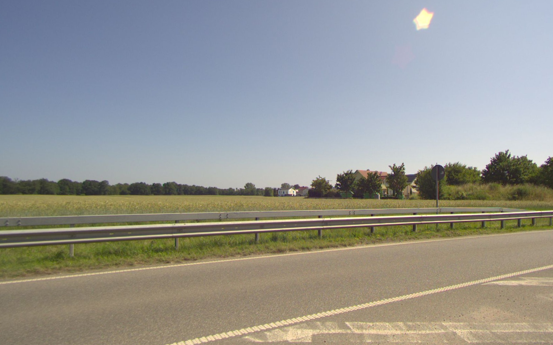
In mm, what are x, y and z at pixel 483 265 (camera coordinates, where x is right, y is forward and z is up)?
(4027, 6312, -1741)

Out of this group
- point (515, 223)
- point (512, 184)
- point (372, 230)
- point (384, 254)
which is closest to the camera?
point (384, 254)

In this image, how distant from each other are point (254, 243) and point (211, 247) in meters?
1.02

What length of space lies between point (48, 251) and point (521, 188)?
61.2 metres

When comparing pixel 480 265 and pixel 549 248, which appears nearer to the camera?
pixel 480 265

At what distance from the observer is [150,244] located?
790 cm

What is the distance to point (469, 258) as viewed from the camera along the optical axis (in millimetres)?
6867

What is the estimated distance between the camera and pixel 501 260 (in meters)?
6.75

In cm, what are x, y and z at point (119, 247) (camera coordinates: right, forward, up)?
(-332, 735, -154)

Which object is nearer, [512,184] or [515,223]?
[515,223]

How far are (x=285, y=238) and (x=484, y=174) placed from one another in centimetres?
7184

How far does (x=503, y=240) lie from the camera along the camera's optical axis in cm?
956

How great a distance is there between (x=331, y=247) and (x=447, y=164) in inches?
3077

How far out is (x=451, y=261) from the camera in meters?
6.62

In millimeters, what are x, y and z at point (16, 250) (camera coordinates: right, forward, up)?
(-5652, 7648, -1646)

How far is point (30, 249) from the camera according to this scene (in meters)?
7.30

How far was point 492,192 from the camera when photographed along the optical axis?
56.0 meters

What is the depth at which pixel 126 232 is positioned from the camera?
7144 mm

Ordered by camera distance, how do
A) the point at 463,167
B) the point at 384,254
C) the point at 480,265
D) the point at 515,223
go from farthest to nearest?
1. the point at 463,167
2. the point at 515,223
3. the point at 384,254
4. the point at 480,265

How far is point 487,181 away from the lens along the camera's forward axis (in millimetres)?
60190

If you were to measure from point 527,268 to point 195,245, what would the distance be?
689cm

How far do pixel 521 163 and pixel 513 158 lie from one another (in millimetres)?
1623

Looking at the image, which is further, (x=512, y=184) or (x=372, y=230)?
(x=512, y=184)
